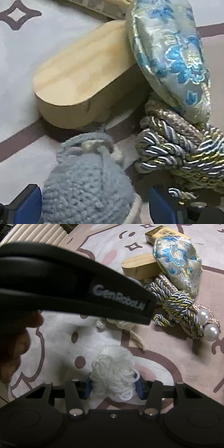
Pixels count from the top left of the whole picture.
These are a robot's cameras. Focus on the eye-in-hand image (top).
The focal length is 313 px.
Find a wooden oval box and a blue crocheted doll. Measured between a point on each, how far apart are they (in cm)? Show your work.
Wooden oval box: pixel (83, 82), depth ≈ 18.3 cm
Blue crocheted doll: pixel (87, 198), depth ≈ 14.0 cm
Difference in the image plane ≈ 5.8 cm
Depth difference = 18.3 - 14.0 = 4.3 cm
Total distance = sqrt(difference in the image plane^2 + depth difference^2) = sqrt(5.8^2 + 4.3^2) = 7.2 cm
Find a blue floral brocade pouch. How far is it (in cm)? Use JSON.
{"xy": [169, 47], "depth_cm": 16.0}
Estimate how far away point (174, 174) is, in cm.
18.7
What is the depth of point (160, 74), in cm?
15.9
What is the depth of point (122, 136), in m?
0.209
